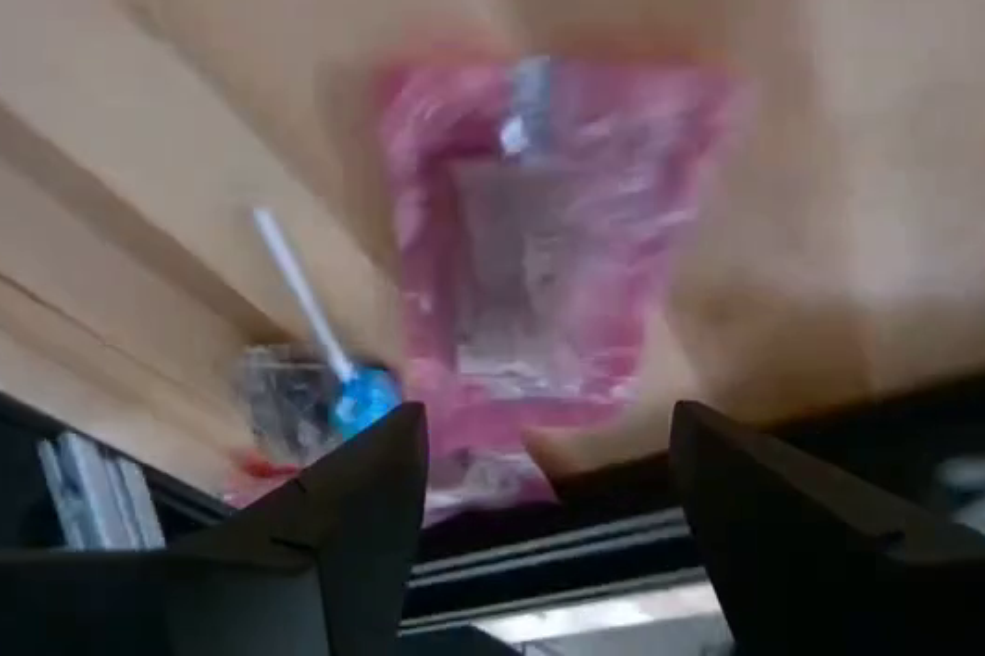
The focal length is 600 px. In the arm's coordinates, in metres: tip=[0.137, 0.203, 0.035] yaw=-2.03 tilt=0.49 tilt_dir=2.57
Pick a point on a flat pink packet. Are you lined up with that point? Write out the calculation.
Flat pink packet: at (536, 267)
Spot straight below the gripper: (561, 256)
Offset right in the picture ≈ -0.006 m
Offset up in the picture ≈ -0.004 m
Picture right, in the arm's axes = (cos(yaw), sin(yaw)) = (cos(-2.03), sin(-2.03)) = (-0.443, -0.896)
Picture up, in the arm's axes = (-sin(yaw), cos(yaw)) = (0.896, -0.443)
Move = offset right * picture right + offset up * picture up = -0.006 * (-0.443, -0.896) + (-0.004) * (0.896, -0.443) = (-0.001, 0.007) m
Goal = tip + move = (0.137, 0.203) + (-0.001, 0.007) = (0.136, 0.210) m
Distance to move = sqrt((-0.001)^2 + 0.007^2) = 0.007 m
Lined up (within 0.02 m)? 0.007 < 0.02, so yes
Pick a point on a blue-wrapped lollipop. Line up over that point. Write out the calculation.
Blue-wrapped lollipop: at (361, 397)
Spot straight below the gripper: (561, 256)
Offset right in the picture ≈ -0.053 m
Offset up in the picture ≈ -0.047 m
Picture right, in the arm's axes = (cos(yaw), sin(yaw)) = (cos(-2.03), sin(-2.03)) = (-0.443, -0.896)
Picture up, in the arm's axes = (-sin(yaw), cos(yaw)) = (0.896, -0.443)
Move = offset right * picture right + offset up * picture up = -0.053 * (-0.443, -0.896) + (-0.047) * (0.896, -0.443) = (-0.019, 0.068) m
Goal = tip + move = (0.137, 0.203) + (-0.019, 0.068) = (0.118, 0.271) m
Distance to move = sqrt((-0.019)^2 + 0.068^2) = 0.071 m
Lined up already (within 0.02 m)? 0.071 >= 0.02, so no
